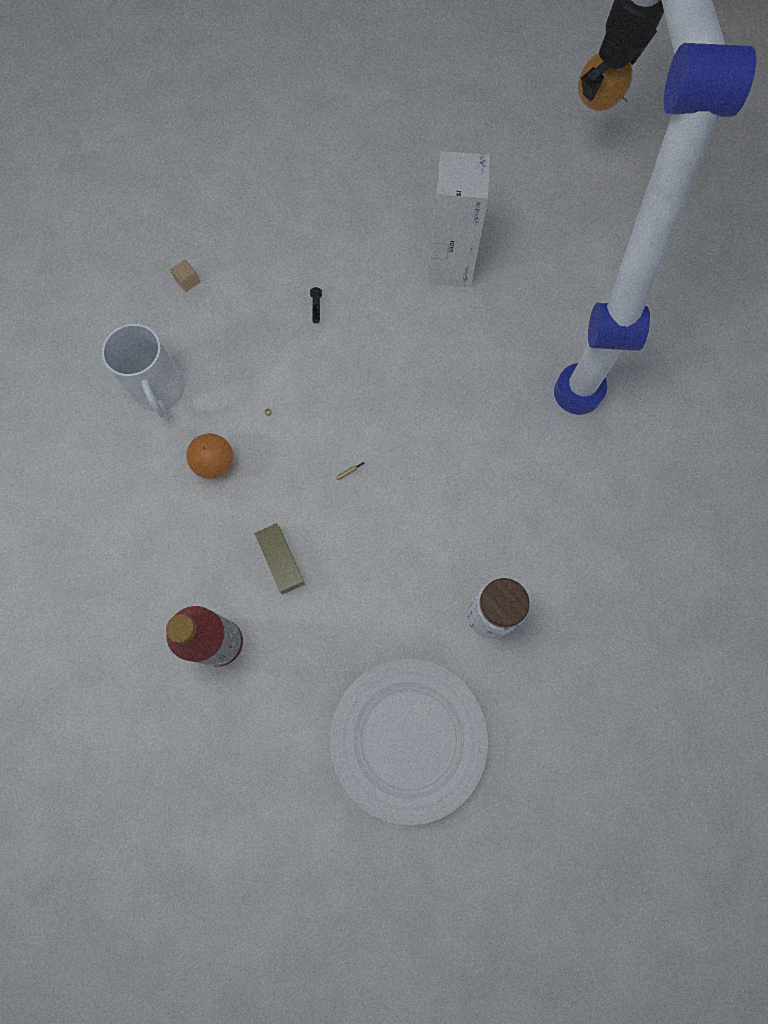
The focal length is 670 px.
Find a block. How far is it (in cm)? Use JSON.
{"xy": [279, 558], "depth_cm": 92.1}
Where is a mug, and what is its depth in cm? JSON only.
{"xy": [137, 355], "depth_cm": 98.7}
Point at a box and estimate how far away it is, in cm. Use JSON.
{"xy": [458, 217], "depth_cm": 91.5}
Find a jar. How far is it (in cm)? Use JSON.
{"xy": [498, 608], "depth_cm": 79.6}
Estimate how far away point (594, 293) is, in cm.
106.0
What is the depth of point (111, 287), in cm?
106.9
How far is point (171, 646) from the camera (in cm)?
78.1
